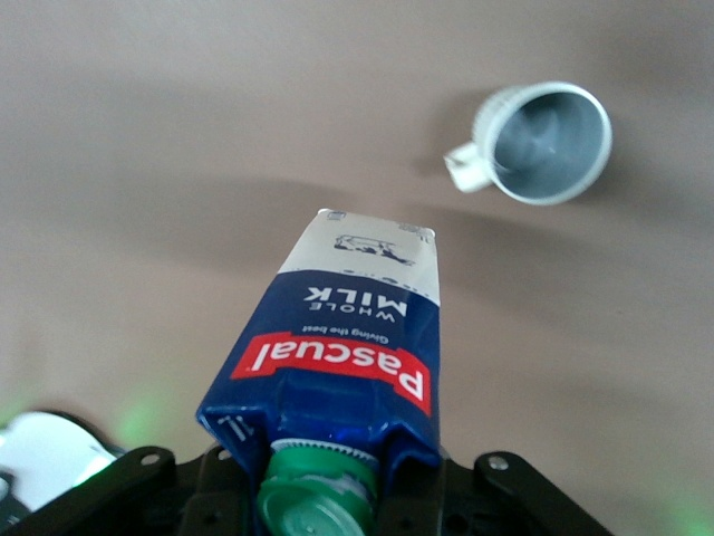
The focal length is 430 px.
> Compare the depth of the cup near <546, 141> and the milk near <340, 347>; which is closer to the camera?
the milk
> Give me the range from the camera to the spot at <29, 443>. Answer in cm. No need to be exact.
57 cm
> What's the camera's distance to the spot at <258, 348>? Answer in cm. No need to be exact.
12 cm
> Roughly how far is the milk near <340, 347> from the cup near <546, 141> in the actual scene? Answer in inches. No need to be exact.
13 in
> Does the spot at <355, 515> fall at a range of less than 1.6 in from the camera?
no
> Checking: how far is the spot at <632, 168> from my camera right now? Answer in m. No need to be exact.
0.38 m
